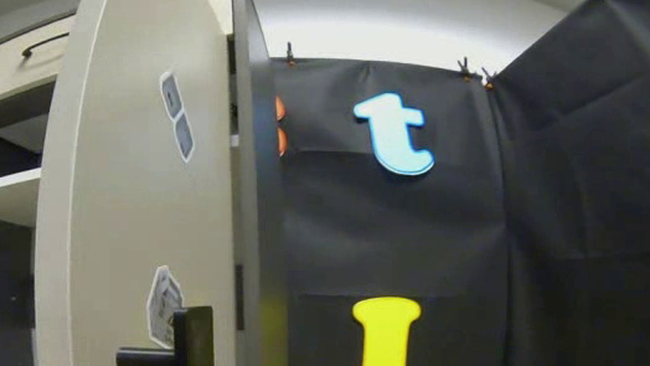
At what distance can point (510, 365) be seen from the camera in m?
0.805

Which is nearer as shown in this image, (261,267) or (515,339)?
(261,267)

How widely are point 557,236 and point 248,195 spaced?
78.8 centimetres

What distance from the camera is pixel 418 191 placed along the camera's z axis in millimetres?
976

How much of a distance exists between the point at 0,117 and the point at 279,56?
34.59 inches

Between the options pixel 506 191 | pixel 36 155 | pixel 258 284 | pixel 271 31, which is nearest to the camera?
pixel 258 284

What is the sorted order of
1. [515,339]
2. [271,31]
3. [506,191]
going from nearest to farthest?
1. [515,339]
2. [506,191]
3. [271,31]

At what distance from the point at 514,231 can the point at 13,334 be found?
3.822ft

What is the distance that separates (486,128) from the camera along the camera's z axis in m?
1.075

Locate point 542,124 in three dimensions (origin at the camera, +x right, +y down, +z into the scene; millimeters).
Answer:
(581, -217, 941)

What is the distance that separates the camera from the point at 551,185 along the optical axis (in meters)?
0.881

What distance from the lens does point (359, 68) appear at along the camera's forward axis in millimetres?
1156

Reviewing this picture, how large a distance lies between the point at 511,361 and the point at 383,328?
35.2 cm

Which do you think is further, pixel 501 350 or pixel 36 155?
pixel 501 350

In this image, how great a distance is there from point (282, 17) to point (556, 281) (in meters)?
1.234

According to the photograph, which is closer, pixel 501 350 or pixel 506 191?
pixel 501 350

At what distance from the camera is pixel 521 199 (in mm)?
956

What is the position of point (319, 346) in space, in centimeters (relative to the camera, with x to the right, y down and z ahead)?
(-0.2, 40.8, 81.5)

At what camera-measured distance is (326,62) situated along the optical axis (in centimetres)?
116.9

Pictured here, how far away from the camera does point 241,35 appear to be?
0.445 m

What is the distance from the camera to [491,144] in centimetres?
105.0

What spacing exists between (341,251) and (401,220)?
170 millimetres

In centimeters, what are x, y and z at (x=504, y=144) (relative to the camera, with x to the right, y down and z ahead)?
(51.2, -15.5, 105.8)
